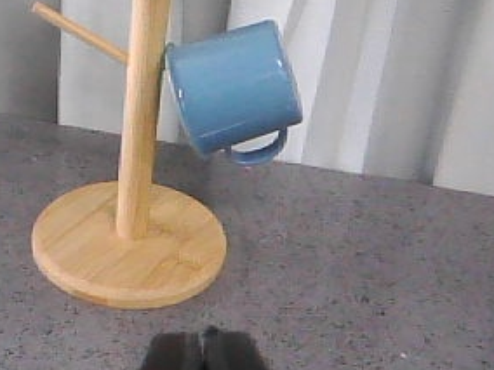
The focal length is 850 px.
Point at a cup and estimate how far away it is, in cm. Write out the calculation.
Location: (232, 79)
Edge pixels: (179, 113), (294, 84)
Apparent size = sqrt((294 - 179)^2 + (113 - 84)^2) = 119 px
Physical size: about 6.8 cm
Distance from the camera = focal length * physical size / apparent size = 850 * 6.8 / 119 = 48.6 cm
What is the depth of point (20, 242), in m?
0.58
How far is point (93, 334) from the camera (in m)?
0.51
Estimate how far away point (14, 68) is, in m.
0.73
